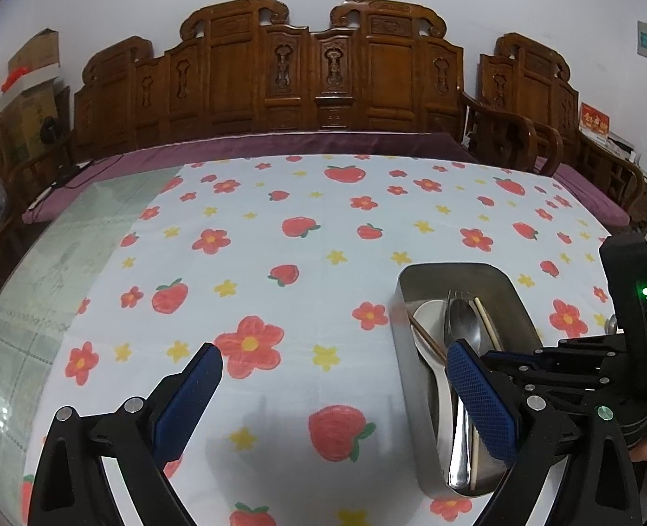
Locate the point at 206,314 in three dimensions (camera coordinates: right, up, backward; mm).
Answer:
(-127, -55, -288)

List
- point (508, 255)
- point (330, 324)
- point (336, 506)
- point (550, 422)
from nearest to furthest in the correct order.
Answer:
point (550, 422)
point (336, 506)
point (330, 324)
point (508, 255)

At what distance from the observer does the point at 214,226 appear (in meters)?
0.409

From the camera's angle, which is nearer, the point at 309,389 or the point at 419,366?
the point at 419,366

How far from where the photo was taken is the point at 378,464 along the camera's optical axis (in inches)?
6.92

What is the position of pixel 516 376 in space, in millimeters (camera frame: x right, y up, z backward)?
(129, -77, -149)

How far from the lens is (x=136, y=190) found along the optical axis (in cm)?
53.1

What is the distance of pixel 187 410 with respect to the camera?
0.257 ft

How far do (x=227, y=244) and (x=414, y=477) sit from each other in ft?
1.139

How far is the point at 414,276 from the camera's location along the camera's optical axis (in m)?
0.266

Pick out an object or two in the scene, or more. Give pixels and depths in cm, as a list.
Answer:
- held spoon [463,325]: 22.6 cm
- tray [507,292]: 24.4 cm
- flowered tablecloth [289,274]: 33.2 cm

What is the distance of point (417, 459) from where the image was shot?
17.1cm

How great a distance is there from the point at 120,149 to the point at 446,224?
62.08 inches

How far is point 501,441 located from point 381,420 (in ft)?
0.533

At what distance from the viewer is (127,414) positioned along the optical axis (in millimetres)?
60

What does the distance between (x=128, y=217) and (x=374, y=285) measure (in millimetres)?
464

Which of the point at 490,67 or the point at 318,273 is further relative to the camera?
the point at 490,67

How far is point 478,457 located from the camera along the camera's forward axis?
0.541ft
